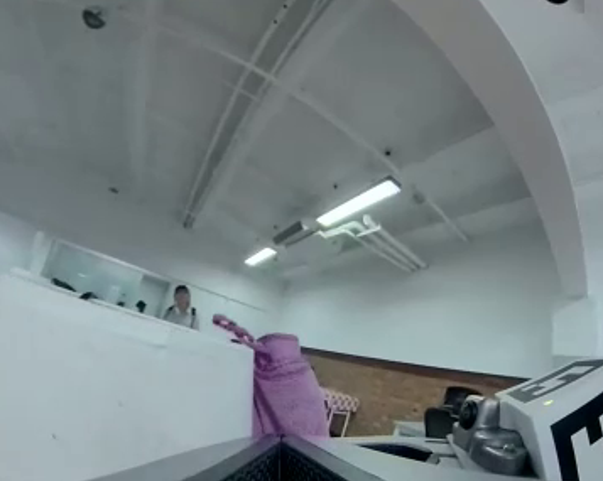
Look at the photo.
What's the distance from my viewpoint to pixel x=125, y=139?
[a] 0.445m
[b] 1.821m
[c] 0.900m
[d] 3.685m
d
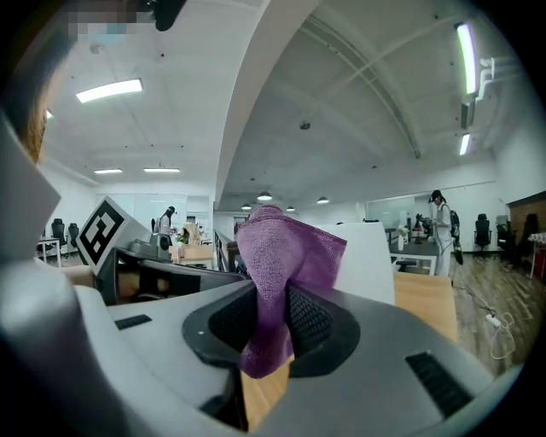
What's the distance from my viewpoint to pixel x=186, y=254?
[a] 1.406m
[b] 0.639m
a
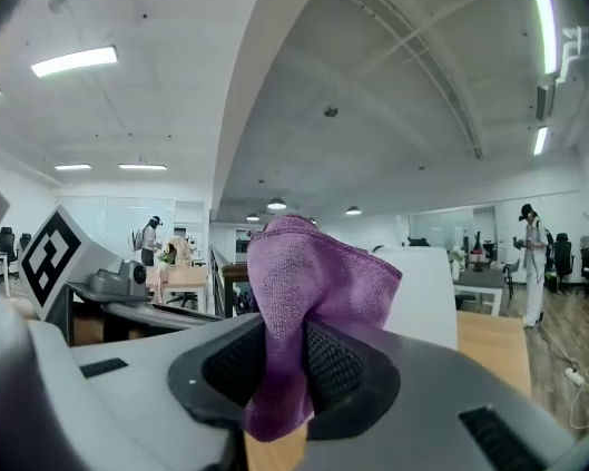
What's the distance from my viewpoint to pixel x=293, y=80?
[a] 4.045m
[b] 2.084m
b
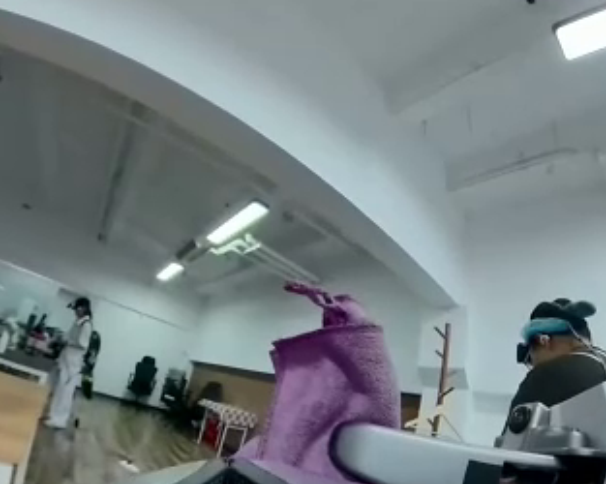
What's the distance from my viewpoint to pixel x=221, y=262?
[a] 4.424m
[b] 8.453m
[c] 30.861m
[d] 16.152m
a
